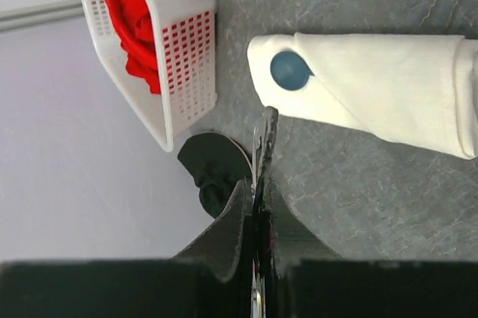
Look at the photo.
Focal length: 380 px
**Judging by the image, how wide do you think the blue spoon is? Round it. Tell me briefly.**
In reality, the blue spoon is 4 centimeters wide.

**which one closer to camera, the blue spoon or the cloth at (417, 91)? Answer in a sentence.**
Of the blue spoon and the cloth at (417, 91), the shallower in depth is the cloth.

